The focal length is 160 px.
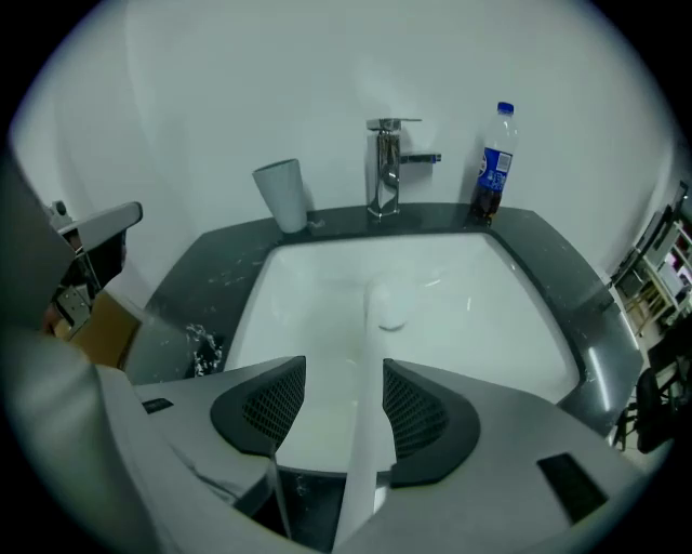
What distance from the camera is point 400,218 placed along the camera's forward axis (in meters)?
0.356

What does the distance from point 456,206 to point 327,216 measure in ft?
1.203

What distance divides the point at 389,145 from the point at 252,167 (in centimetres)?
31.6

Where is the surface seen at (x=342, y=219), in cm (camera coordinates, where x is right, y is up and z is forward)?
(-0.9, 13.5, 37.2)

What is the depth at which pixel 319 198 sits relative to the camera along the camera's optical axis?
0.397 m

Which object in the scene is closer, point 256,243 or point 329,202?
point 256,243

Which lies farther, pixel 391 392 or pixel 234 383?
pixel 391 392

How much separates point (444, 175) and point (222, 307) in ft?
1.933

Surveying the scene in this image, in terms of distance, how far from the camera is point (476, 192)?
32.6 cm

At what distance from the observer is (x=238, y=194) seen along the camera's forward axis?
359mm

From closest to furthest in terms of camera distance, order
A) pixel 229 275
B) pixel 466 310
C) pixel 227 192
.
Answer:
pixel 466 310 → pixel 229 275 → pixel 227 192

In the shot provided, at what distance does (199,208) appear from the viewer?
1.170ft

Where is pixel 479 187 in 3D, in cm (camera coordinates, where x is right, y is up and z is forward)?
(33.4, 22.1, 31.1)

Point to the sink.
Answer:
(488,315)

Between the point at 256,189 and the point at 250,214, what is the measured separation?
0.076 m

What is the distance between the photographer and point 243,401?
4.4 cm

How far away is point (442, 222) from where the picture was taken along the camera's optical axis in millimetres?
336

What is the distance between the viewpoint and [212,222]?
1.300 ft
